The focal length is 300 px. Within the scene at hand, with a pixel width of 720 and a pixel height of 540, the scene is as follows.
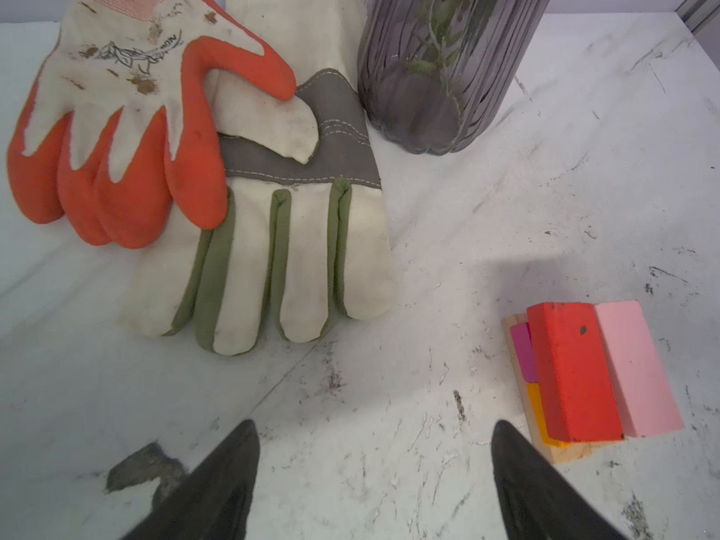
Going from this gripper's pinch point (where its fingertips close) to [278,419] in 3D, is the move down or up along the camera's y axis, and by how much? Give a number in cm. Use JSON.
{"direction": "down", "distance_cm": 2.1}

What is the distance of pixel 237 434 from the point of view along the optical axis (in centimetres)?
8.9

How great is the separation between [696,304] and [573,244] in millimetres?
104

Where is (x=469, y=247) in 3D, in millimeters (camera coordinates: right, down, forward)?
(74, -14, 203)

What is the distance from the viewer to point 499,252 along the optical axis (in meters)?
0.205

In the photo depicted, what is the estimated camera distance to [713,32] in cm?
36.4

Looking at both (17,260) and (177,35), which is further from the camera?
(177,35)

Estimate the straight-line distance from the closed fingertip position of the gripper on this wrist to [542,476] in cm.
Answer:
4.6

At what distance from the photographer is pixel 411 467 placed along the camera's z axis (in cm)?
15.8

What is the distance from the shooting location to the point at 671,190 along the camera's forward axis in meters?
0.248

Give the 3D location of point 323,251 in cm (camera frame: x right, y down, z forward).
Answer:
(-2.0, -1.0, 17.2)

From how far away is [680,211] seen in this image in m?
0.242

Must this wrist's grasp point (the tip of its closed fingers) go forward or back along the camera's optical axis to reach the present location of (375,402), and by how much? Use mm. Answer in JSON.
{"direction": "forward", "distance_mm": 71}

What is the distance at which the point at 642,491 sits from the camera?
16.8cm

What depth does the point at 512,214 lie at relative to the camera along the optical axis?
21.7 centimetres

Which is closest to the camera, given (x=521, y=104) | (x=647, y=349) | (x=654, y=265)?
(x=647, y=349)

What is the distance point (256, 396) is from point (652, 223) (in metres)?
0.315

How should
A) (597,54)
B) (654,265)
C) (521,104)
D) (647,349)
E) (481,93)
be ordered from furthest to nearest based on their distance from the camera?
(597,54)
(521,104)
(654,265)
(481,93)
(647,349)

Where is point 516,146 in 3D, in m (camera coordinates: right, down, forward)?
(0.127, -0.094, 0.238)

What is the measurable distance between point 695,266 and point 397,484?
0.910 ft

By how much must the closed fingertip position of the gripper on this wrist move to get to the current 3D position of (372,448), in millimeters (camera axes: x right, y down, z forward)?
(2, 37, 64)

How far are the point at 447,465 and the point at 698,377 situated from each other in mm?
191

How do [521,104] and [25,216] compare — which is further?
[521,104]

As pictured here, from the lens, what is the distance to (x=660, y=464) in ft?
0.572

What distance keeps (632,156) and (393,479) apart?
1.024ft

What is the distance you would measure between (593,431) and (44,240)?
0.286m

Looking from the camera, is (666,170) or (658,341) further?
(666,170)
